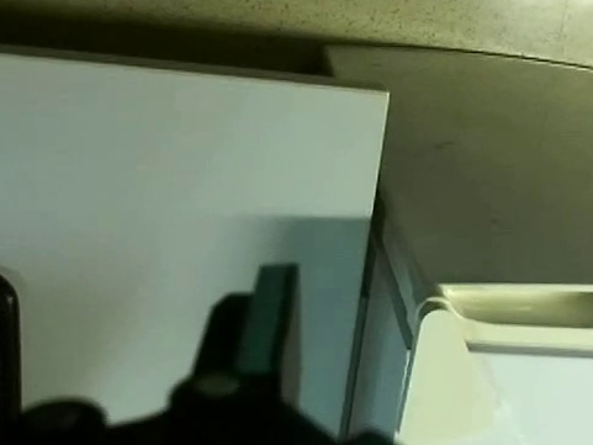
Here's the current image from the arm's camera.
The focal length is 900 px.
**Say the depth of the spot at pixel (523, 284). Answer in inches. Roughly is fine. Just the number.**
27

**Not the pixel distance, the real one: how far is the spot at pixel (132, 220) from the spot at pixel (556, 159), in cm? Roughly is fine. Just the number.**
47

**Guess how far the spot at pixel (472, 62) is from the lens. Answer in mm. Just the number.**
1395

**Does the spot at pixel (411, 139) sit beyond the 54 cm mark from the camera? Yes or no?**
Yes

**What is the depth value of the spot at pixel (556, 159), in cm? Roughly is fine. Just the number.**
98

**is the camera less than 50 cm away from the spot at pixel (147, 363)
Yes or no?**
No

